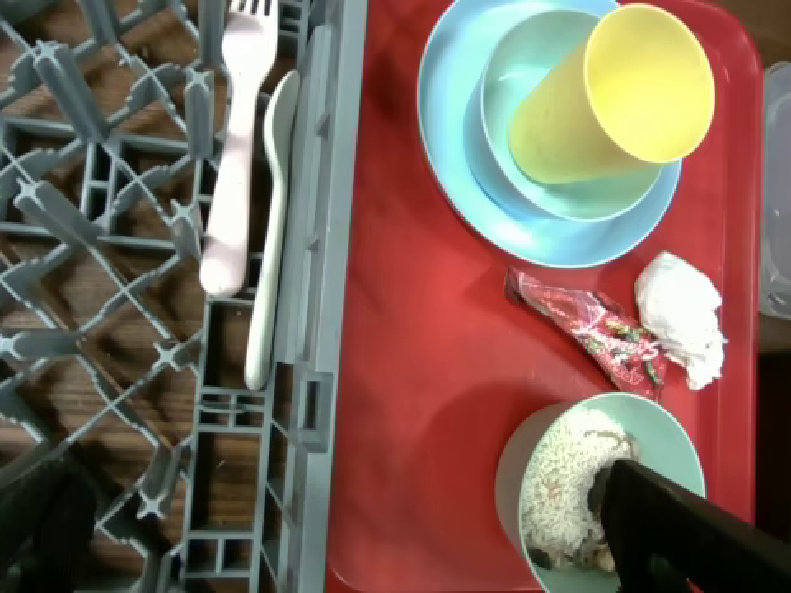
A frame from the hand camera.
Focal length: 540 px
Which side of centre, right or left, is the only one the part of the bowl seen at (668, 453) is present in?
Right.
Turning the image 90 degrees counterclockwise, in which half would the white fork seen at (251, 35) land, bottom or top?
Bottom.
